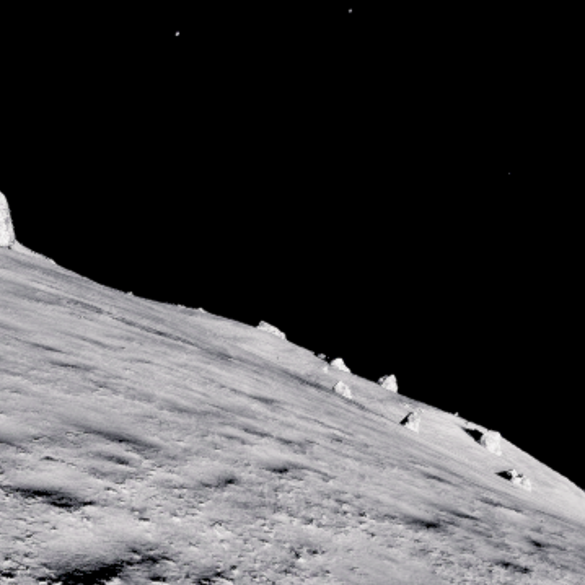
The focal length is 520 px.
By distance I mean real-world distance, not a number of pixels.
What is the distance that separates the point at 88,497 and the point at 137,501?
479mm

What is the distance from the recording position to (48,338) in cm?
1001

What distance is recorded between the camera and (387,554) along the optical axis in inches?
217

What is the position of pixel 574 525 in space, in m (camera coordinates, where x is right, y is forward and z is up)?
(7.01, 13.00, -5.91)

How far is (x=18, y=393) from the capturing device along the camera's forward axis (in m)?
6.13

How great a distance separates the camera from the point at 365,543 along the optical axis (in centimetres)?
563

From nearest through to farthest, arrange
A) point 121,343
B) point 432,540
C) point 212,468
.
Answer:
point 212,468 → point 432,540 → point 121,343

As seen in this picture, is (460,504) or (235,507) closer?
(235,507)

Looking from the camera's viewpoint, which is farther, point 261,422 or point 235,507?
point 261,422

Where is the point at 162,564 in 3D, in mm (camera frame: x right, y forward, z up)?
(-992, 3620, -2086)

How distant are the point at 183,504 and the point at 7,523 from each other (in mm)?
1799

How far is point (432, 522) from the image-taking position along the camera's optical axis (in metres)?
7.51

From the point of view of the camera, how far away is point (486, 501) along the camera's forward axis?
10716 mm

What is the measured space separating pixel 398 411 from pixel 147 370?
67.3 meters

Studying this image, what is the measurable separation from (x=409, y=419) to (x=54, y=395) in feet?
181

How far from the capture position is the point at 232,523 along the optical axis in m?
4.79

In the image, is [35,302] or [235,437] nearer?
[235,437]

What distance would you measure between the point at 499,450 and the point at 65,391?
77944mm

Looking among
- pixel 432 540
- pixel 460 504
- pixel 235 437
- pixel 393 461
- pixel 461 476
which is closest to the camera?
pixel 432 540

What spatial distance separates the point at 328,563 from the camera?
4.76 metres

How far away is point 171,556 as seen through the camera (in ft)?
12.4

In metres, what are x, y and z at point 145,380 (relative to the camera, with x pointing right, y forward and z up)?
(-2.82, 9.61, -1.73)

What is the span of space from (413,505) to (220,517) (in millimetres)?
4244
